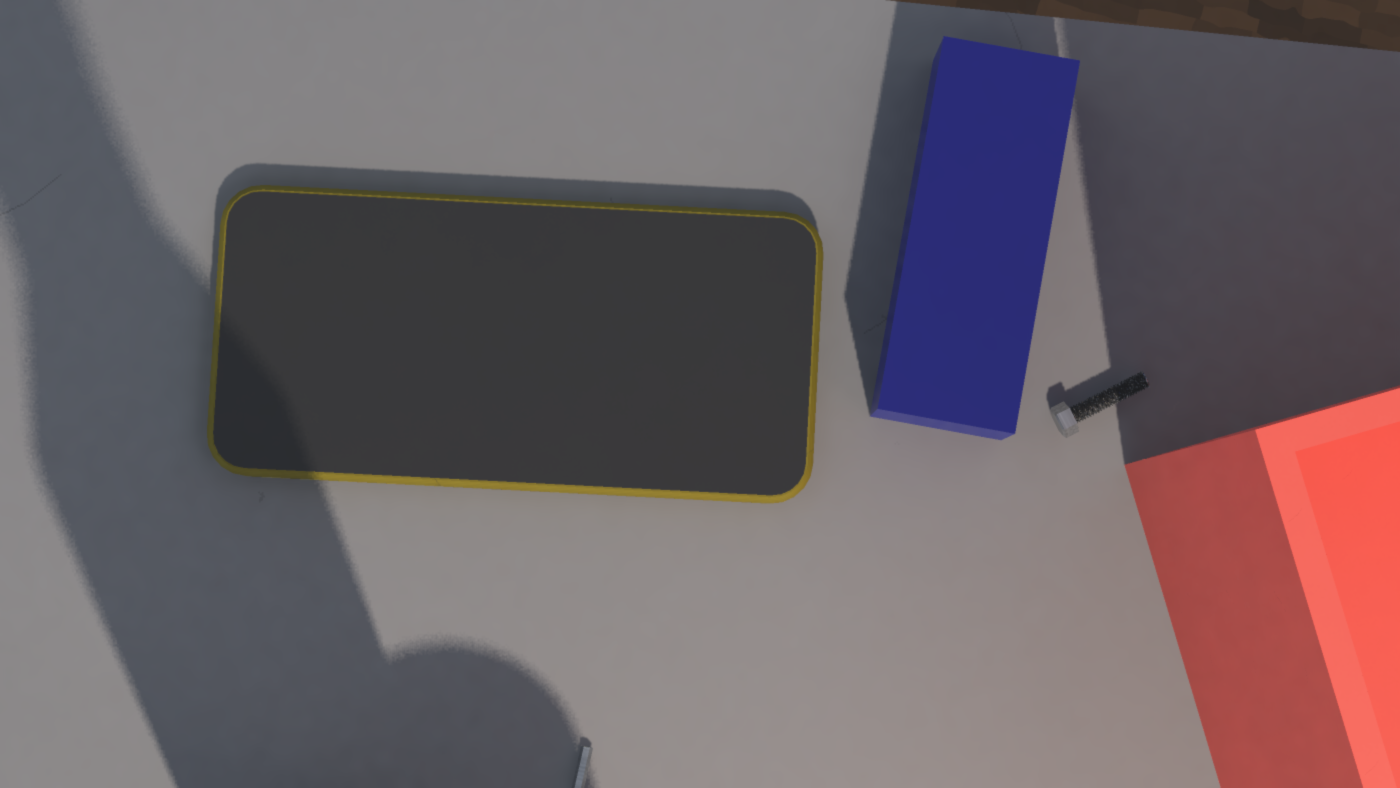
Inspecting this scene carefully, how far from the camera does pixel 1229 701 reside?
66.1 cm

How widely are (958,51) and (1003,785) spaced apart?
0.194 meters

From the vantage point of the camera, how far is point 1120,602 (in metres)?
0.712

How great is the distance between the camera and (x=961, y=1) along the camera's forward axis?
1620 millimetres

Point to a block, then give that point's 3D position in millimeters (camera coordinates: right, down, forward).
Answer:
(975, 239), at (71, -40, 687)

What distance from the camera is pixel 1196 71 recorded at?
0.722 metres

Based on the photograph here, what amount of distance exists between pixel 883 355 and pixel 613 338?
0.235 feet

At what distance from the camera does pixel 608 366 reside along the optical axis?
709 millimetres

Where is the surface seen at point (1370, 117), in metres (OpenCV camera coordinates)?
(0.181, -0.075, 0.721)

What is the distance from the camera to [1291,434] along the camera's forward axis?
1.789 feet

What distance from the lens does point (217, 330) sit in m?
0.710

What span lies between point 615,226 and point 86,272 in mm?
143

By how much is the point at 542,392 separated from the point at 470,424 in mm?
21

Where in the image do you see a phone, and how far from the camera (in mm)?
(515, 344), 709 mm

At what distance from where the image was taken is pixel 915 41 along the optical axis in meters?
0.723

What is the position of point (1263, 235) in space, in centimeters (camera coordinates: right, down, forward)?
(15.2, -4.3, 71.9)
